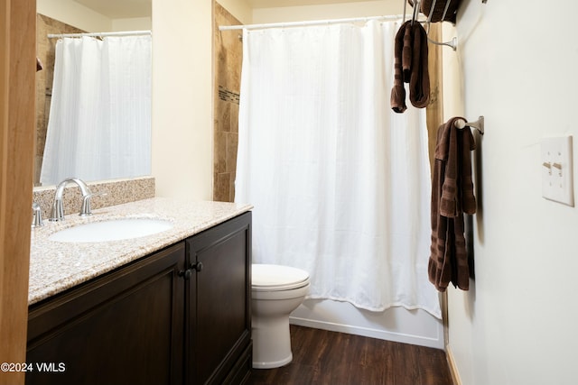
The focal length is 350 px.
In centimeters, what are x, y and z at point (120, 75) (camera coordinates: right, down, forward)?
(-83, -58, 171)

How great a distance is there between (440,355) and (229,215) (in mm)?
1575

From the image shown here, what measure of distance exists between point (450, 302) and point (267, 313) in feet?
3.39

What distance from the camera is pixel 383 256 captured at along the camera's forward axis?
7.25 ft

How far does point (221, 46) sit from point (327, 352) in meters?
2.18

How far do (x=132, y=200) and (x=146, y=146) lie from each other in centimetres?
30

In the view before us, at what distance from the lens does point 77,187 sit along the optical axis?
4.63ft

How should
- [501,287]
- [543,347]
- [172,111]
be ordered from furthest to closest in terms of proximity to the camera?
[172,111] > [501,287] > [543,347]

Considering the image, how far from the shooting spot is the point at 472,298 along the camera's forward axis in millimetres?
1347

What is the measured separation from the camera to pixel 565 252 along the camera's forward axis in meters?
0.61

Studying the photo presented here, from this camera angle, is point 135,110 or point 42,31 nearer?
point 42,31

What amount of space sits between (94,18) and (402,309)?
230 centimetres

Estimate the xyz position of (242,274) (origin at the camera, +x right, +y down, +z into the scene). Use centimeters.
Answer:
(-22, 39, 164)

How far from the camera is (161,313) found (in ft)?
3.39

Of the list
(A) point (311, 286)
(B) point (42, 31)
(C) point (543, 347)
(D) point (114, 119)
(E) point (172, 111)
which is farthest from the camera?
(A) point (311, 286)

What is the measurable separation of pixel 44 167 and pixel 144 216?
0.41 metres

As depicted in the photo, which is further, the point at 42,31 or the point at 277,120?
the point at 277,120

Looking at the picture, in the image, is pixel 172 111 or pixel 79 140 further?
pixel 172 111

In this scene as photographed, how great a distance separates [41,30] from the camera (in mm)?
1287

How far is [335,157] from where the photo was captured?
2273 millimetres

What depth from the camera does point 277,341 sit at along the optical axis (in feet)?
6.39

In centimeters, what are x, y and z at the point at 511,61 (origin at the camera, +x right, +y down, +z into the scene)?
(55, -32, 86)

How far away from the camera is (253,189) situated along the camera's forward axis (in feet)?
7.95
